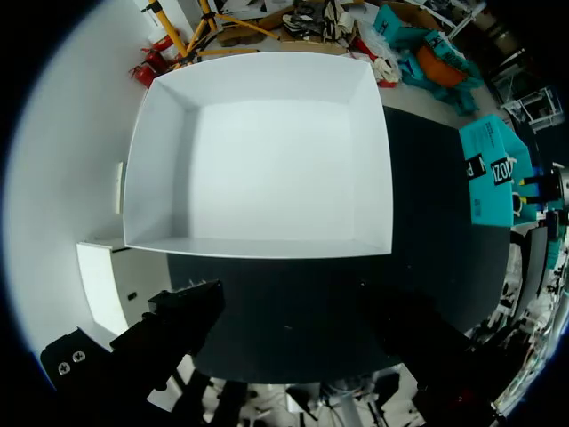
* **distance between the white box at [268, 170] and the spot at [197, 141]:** 16.9 cm.
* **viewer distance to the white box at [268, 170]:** 34.2 cm.
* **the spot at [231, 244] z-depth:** 28.6 cm.
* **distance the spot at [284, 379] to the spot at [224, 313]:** 24.4 cm.
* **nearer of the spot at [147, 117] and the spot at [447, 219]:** The spot at [147, 117].
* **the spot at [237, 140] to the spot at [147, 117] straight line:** 19.0 cm.
